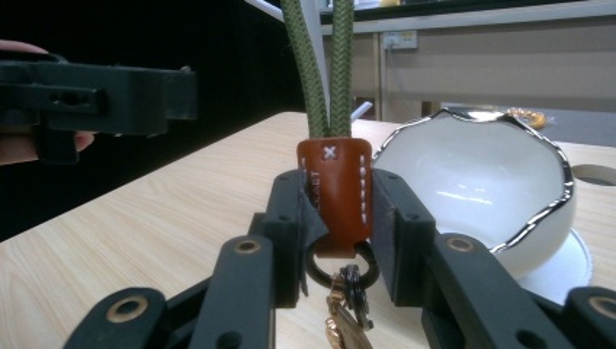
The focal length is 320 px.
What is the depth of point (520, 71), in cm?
134.4
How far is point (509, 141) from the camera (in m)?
0.228
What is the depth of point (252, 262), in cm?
6.4
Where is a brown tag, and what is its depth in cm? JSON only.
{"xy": [331, 157], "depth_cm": 9.1}
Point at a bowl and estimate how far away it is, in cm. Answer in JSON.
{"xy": [484, 170], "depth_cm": 25.7}
